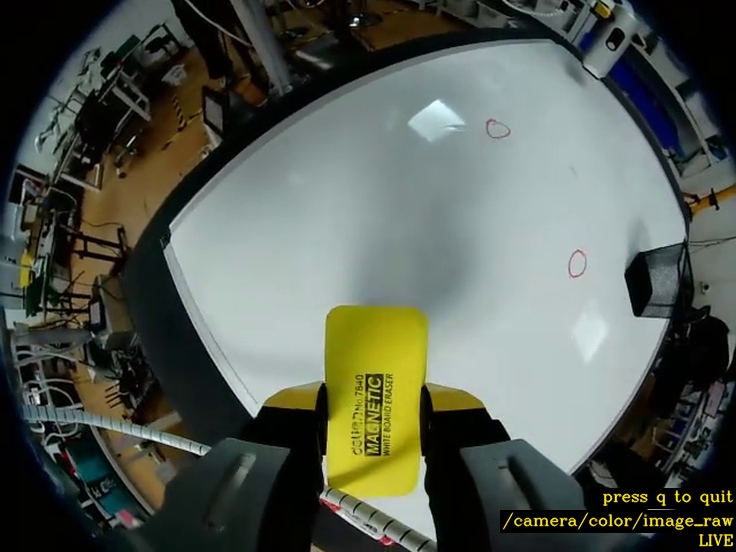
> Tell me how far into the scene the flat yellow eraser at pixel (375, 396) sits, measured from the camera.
Close to 0.095 m.
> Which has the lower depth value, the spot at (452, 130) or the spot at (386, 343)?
The spot at (386, 343), by the look of it.
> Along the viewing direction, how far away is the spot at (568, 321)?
I'd say 0.186 m.
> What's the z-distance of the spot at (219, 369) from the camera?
Its depth is about 0.198 m.
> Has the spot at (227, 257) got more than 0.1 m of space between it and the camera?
yes
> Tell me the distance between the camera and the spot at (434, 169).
It's about 0.202 m away.
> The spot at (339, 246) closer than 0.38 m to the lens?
yes
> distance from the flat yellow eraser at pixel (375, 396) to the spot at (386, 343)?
It comes to 0.024 m.
